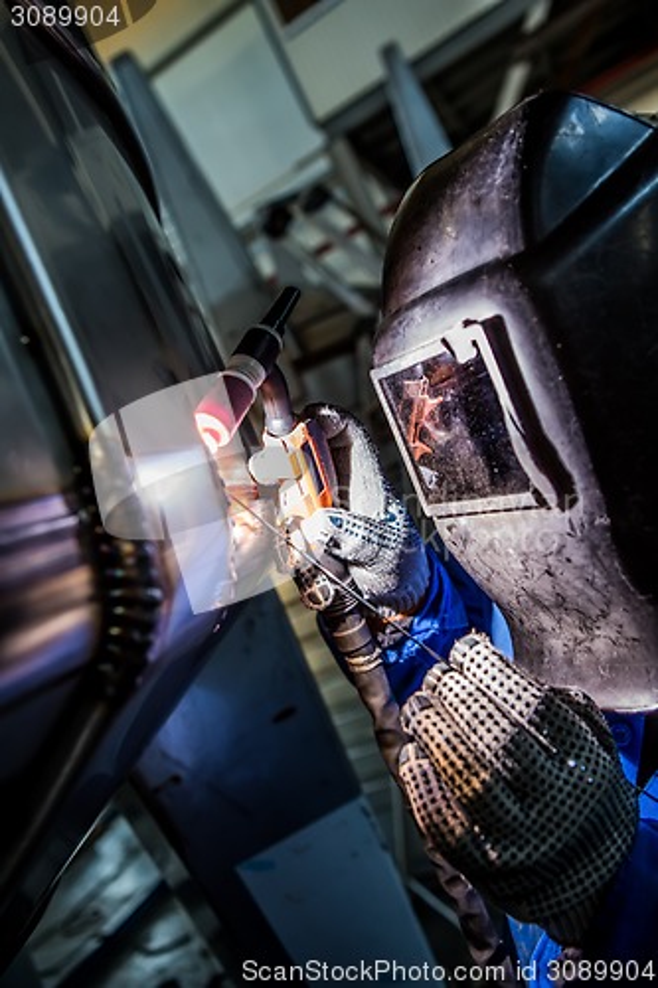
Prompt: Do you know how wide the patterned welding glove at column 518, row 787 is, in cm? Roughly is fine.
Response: roughly 12 centimetres

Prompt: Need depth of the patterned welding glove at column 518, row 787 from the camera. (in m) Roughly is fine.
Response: Close to 0.40 metres.

